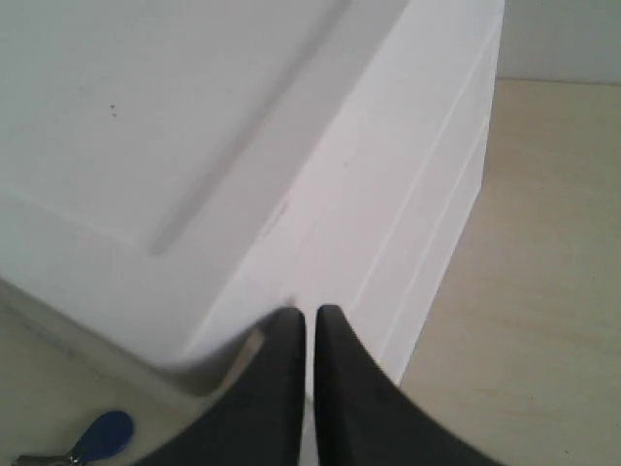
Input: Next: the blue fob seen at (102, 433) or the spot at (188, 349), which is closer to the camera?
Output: The spot at (188, 349).
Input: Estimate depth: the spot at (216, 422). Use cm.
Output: 7cm.
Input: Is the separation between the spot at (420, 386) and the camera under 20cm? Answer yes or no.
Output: No.
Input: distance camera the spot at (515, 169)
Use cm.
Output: 40cm.
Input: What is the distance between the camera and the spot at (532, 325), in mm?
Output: 319mm.
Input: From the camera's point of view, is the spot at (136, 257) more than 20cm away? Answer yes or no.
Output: No.
